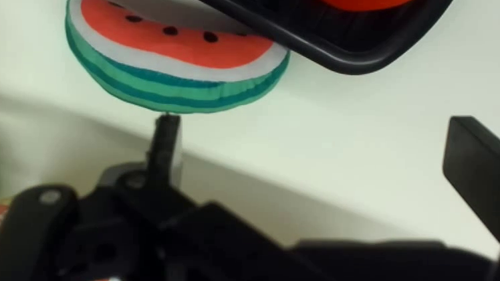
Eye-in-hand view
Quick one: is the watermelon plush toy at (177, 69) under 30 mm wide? No.
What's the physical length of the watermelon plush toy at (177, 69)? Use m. Best guess, 0.12 m.
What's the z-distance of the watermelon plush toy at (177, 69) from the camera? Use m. I'd say 0.25 m.
